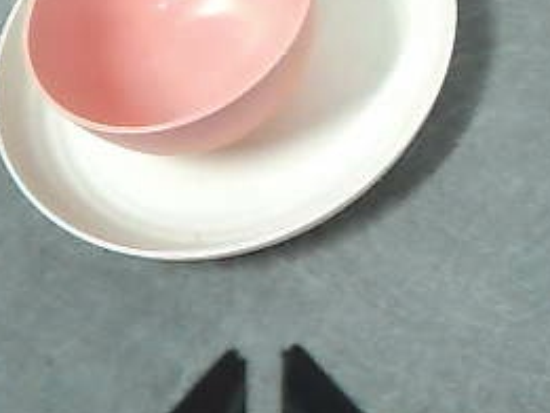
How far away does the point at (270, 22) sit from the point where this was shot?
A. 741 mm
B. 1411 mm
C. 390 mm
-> C.
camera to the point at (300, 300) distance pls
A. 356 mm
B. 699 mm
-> A.
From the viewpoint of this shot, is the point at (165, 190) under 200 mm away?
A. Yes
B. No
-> B.
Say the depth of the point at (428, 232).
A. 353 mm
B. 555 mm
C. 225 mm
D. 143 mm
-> A.
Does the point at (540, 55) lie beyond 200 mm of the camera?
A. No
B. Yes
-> B.
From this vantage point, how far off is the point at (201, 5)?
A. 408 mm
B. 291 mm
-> A.
